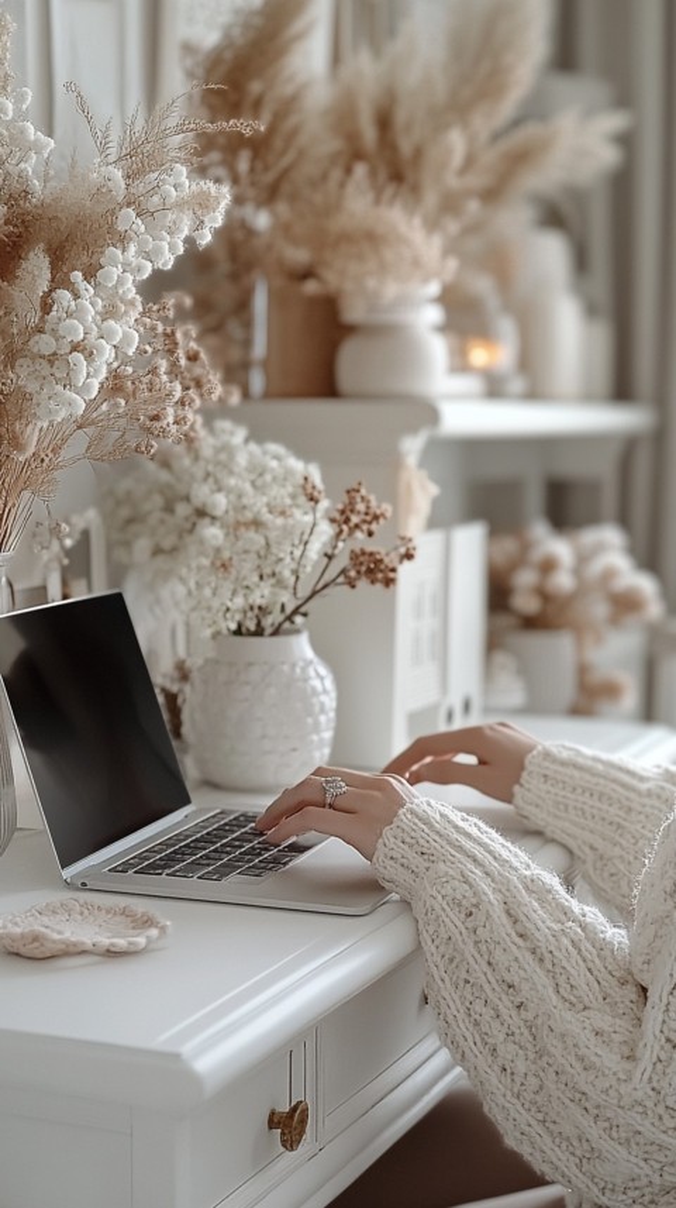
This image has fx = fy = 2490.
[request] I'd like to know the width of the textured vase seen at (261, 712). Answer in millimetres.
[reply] 166 mm
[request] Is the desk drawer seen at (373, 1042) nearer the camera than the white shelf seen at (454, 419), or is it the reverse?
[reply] The desk drawer
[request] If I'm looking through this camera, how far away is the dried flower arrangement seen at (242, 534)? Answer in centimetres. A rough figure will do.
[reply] 255 cm
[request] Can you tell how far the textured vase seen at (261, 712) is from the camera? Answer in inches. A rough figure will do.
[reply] 102 in
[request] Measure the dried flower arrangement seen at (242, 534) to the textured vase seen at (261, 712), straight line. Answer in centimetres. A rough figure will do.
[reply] 19 cm
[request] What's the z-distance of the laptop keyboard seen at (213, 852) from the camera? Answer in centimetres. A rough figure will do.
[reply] 232 cm
